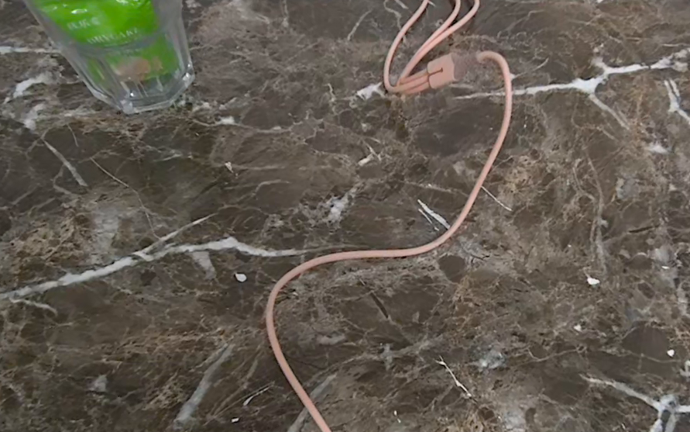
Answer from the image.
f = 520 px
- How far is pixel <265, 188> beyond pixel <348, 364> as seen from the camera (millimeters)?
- 54 millimetres
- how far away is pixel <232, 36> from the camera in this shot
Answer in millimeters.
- 393 millimetres
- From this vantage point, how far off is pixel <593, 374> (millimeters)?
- 268 millimetres
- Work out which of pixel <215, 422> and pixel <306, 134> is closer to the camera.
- pixel <215, 422>
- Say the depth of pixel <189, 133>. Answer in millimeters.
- 351 millimetres
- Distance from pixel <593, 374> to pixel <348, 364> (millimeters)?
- 135 millimetres
